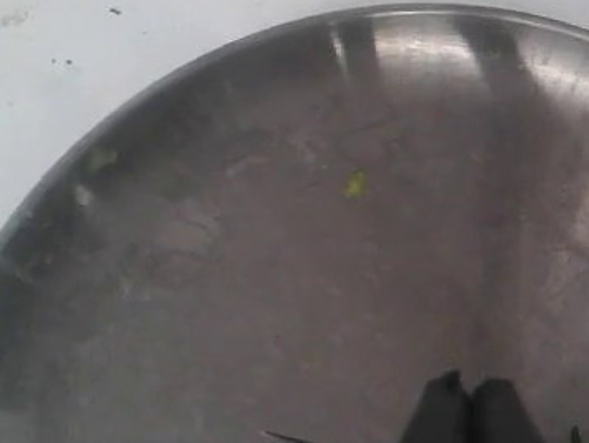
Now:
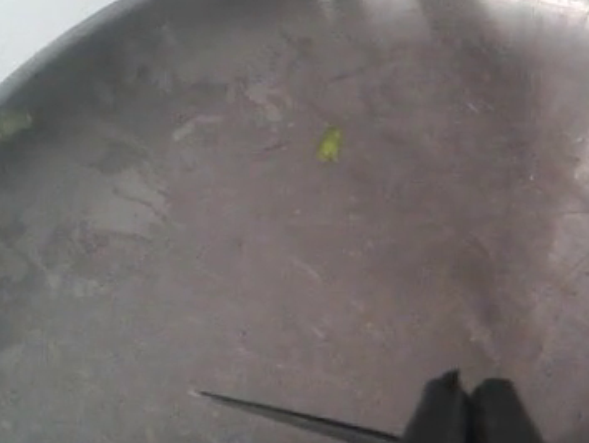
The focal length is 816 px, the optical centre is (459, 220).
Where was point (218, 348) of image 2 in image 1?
[255, 348]
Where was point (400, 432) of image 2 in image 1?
[403, 426]
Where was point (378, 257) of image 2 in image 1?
[390, 279]
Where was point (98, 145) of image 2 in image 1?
[168, 178]
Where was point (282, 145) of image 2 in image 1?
[315, 184]
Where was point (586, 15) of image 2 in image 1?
[574, 84]
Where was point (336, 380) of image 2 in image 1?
[350, 379]
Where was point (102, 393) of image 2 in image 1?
[160, 380]
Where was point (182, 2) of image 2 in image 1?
[240, 64]
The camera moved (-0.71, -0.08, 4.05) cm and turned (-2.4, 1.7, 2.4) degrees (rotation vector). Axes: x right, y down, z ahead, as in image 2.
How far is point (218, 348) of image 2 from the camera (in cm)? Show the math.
Match in image 1: (255, 348)
Lens distortion: small
Corrected for the turn = (255, 348) rotated by (2.4, -1.7, -2.4) degrees = (235, 323)
Parallax in y = 323 − 348 = -25 px
Pixels from centre = 323 − 220 = 103 px
Depth = (focal length × move down − pixels from centre × move ahead) ÷ parallax = (816 × (-0.08) − 103 × 4.05) ÷ (-25) = (-65.28 − 417.15) ÷ (-25) = -482.43 ÷ (-25) = 19.3 cm
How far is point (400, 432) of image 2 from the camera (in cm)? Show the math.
Match in image 1: (403, 426)
Lens distortion: small
Corrected for the turn = (403, 426) rotated by (2.4, -1.7, -2.4) degrees = (387, 393)
Parallax in y = 393 − 432 = -39 px
Pixels from centre = 393 − 220 = 173 px
Depth = (focal length × move down − pixels from centre × move ahead) ÷ parallax = (816 × (-0.08) − 173 × 4.05) ÷ (-39) = (-65.28 − 700.65) ÷ (-39) = -765.93 ÷ (-39) = 19.6 cm
